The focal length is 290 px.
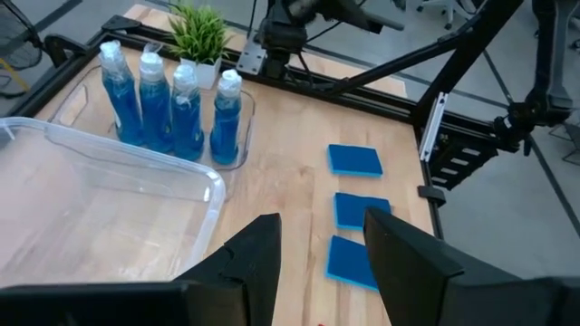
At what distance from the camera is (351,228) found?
49.4 centimetres

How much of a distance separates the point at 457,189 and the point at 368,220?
2.063 metres

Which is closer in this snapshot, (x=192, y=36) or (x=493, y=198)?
(x=192, y=36)

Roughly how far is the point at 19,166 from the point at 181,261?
0.221 meters

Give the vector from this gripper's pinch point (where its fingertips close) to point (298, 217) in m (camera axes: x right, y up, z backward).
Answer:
(0.000, -0.067, -0.381)

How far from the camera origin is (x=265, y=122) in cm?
60.6

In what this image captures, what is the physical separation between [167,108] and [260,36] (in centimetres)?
28.2

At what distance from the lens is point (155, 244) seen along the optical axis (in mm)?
411

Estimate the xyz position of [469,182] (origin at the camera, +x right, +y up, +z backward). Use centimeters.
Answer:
(118.6, -10.9, -194.9)

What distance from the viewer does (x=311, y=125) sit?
2.074ft

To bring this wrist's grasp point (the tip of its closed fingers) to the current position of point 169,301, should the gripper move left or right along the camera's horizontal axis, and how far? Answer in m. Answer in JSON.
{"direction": "left", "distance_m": 0.025}

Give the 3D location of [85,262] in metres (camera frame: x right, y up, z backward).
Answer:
(-0.269, -0.125, -0.378)

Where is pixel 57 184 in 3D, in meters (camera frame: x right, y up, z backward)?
(-0.347, -0.027, -0.429)

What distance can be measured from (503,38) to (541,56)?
401.6 cm

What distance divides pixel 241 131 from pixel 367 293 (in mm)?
362

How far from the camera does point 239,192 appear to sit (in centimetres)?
49.4

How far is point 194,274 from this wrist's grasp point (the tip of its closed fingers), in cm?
5.7

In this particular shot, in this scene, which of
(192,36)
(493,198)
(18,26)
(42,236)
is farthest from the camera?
(493,198)

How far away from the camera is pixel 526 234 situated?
1785 mm

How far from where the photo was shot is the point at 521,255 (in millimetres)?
1672

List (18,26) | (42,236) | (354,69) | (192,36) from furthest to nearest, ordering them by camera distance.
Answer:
(18,26) → (354,69) → (192,36) → (42,236)

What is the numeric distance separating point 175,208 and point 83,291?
0.445 metres

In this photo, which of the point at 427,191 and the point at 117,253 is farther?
the point at 427,191

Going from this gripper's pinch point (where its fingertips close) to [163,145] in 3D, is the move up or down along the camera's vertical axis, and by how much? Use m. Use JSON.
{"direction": "up", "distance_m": 0.053}

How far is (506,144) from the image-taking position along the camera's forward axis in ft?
2.423

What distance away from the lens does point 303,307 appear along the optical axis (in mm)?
407
